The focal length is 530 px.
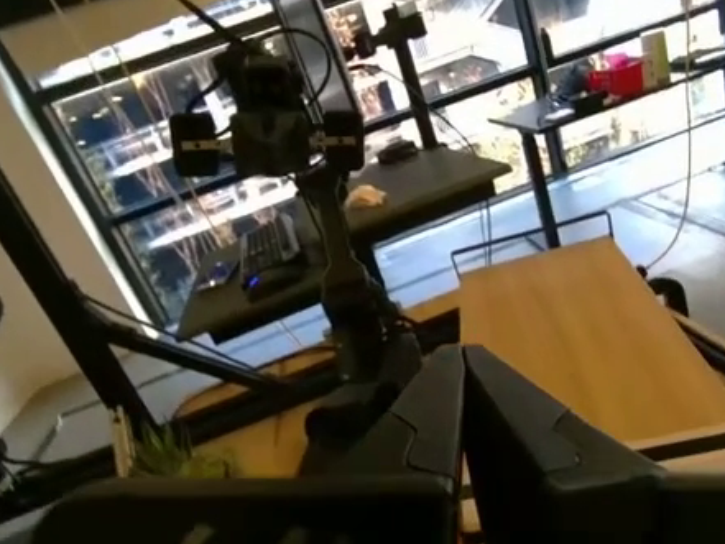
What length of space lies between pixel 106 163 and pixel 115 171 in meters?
0.074

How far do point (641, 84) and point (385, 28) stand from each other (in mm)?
1529

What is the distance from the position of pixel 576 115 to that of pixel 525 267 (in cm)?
199.6

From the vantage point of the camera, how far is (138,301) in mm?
3680

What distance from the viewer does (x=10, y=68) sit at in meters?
3.170

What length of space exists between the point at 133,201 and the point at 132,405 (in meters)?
3.066

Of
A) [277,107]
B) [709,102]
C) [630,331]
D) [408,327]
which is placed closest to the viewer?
[630,331]

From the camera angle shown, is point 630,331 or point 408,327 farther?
point 408,327

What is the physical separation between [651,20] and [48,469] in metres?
3.999

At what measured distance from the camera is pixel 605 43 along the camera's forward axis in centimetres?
336.8

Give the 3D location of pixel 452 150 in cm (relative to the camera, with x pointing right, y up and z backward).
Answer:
(25.9, 34.4, -148.6)

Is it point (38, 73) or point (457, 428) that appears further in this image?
point (38, 73)

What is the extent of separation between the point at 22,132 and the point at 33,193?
340 mm

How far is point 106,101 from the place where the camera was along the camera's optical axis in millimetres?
3335

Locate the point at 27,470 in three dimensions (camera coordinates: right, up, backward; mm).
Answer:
(-505, -302, -847)

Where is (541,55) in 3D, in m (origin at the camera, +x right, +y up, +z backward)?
(1.176, 1.421, -3.377)

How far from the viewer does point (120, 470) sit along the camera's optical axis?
66.0 centimetres

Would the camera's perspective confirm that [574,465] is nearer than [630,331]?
Yes

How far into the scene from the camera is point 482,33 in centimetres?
334.6

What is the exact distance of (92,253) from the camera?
3.414 m

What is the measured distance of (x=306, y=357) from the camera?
0.892 meters

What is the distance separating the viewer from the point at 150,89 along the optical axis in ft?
10.876

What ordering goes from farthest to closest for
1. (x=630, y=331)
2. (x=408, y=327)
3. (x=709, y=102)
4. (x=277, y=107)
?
(x=709, y=102), (x=408, y=327), (x=277, y=107), (x=630, y=331)
